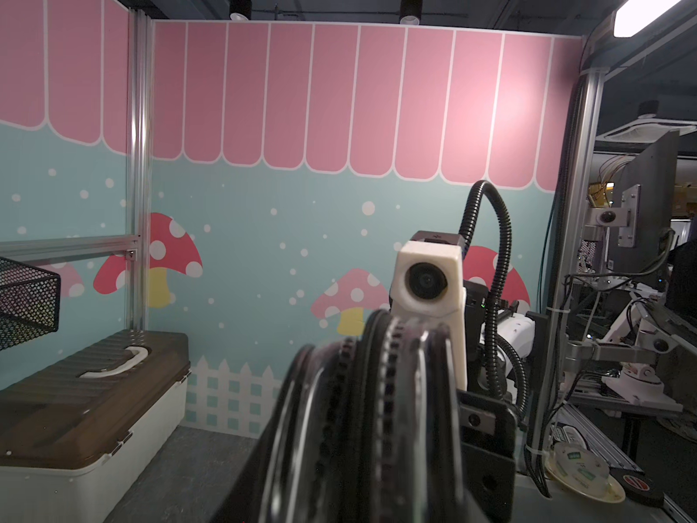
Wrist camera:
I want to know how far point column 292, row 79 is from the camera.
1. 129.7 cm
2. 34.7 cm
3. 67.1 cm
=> 3
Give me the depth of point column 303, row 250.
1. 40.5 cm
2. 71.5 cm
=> 2
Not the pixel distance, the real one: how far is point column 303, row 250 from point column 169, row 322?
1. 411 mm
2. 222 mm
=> 1
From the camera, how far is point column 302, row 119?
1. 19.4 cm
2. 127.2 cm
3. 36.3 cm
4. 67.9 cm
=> 4
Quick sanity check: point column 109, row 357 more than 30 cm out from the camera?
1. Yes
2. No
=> 1
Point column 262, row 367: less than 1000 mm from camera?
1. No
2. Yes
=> 2
